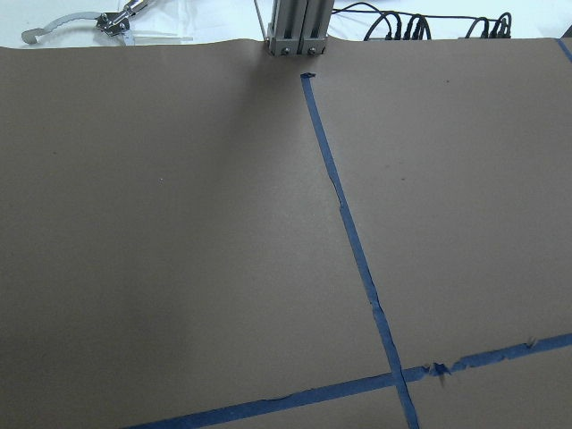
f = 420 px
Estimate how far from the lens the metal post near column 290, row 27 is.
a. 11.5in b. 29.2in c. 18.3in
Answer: c
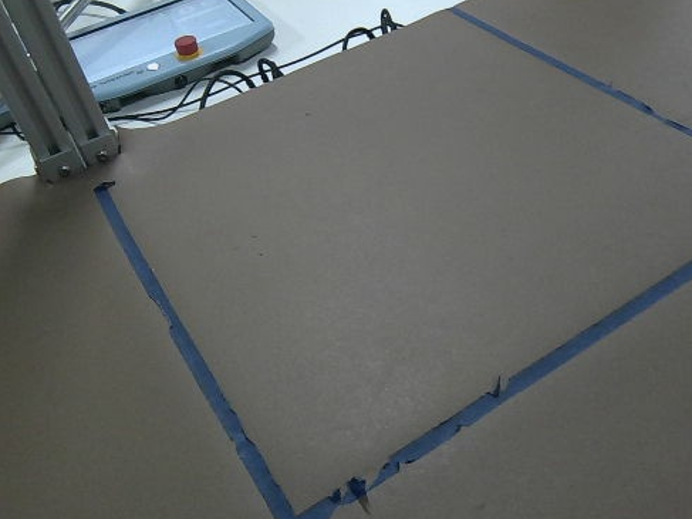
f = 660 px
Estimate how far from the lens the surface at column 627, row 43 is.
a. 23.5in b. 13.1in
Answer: a
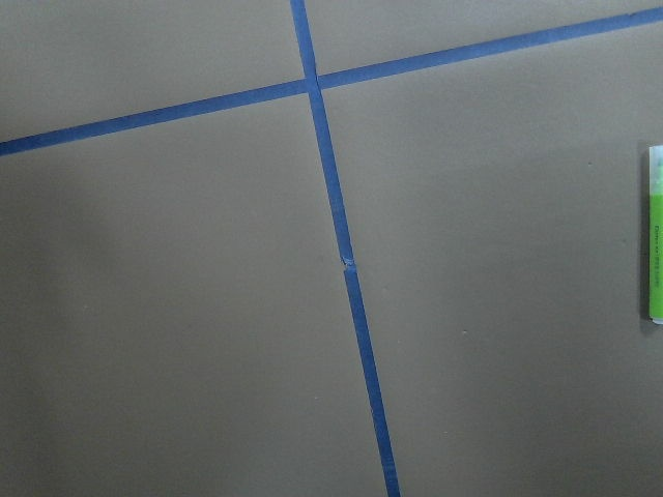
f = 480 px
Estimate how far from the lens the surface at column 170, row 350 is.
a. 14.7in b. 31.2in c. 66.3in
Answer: a
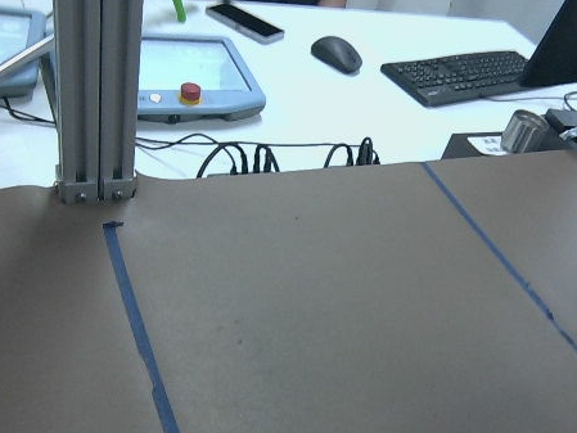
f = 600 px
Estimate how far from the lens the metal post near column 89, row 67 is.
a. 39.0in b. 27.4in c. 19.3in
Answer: c
